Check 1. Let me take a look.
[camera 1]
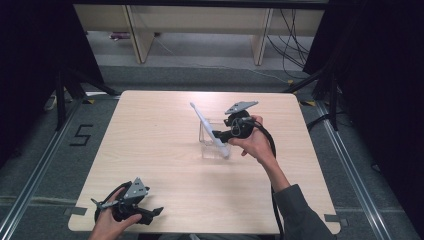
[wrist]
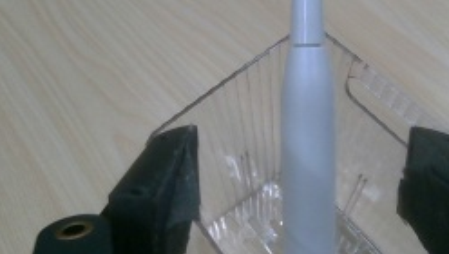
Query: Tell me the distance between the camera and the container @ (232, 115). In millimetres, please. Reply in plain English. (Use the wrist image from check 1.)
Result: Looks like 184 mm.
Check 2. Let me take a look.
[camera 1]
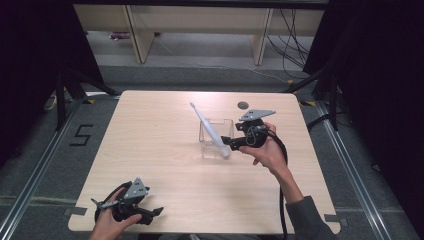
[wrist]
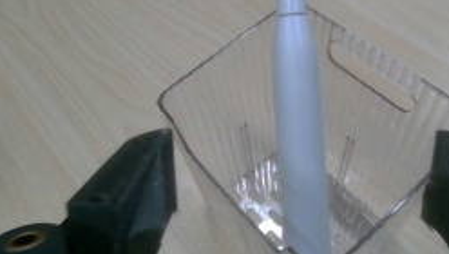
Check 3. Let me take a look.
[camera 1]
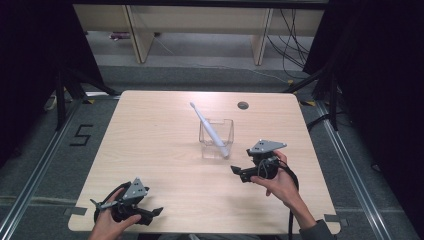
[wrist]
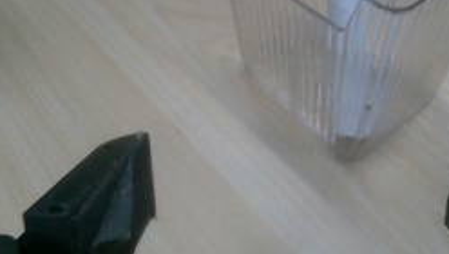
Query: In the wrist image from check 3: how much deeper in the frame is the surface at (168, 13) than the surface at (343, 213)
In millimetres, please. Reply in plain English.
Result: 104 mm, approximately.
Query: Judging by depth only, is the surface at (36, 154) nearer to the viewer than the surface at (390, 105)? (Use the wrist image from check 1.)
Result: No.
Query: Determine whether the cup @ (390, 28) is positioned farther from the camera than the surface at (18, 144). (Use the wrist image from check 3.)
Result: No.
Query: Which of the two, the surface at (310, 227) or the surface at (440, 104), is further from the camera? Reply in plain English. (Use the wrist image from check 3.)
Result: The surface at (440, 104) is more distant.
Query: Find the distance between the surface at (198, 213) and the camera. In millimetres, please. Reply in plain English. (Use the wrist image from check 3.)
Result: Approximately 204 mm.
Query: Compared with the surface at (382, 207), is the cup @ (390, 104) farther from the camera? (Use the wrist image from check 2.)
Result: No.
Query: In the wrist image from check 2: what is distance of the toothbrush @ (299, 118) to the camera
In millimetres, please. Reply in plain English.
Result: It's about 188 mm away.
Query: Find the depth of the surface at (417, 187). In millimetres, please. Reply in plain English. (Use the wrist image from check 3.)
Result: The depth is 196 mm.
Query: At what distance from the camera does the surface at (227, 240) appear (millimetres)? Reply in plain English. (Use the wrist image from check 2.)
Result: I'd say 249 mm.
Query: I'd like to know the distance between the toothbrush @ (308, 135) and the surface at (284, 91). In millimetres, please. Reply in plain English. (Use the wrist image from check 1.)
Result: Just about 21 mm.
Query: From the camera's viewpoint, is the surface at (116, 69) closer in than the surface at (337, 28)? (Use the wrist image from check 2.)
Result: No.
